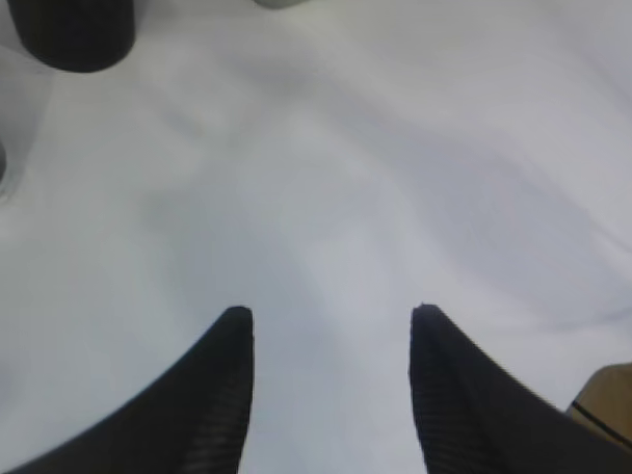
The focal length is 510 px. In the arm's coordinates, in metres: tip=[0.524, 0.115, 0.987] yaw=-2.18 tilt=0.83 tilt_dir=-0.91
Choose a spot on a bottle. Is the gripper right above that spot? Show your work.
Bottle: pixel (72, 19)
Spot straight below the gripper: (214, 397)
Offset right in the picture ~ -0.115 m
Offset up in the picture ~ 0.221 m
Picture right, in the arm's axes = (cos(yaw), sin(yaw)) = (cos(-2.18), sin(-2.18)) = (-0.572, -0.820)
Picture up, in the arm's axes = (-sin(yaw), cos(yaw)) = (0.820, -0.572)
Move = offset right * picture right + offset up * picture up = -0.115 * (-0.572, -0.820) + 0.221 * (0.820, -0.572) = (0.247, -0.032) m
New position = tip + move = (0.524, 0.115) + (0.247, -0.032) = (0.771, 0.083) m
Distance to move = sqrt(0.247**2 + (-0.032)**2) = 0.249 m
Lined up (within 0.02 m)? 0.249 >= 0.02, so no
